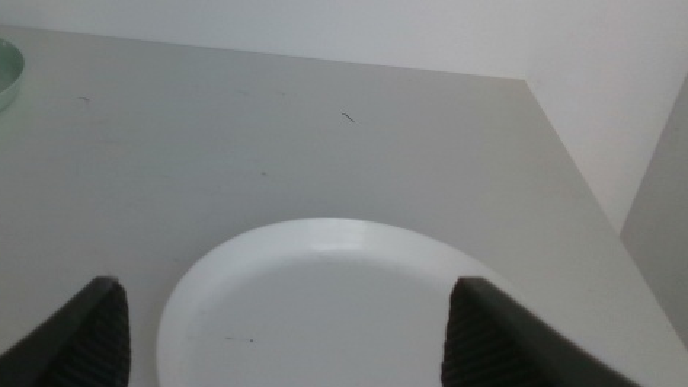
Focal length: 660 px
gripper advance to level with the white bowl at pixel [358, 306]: 20.2 cm
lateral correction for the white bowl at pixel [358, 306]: 4.7 cm right
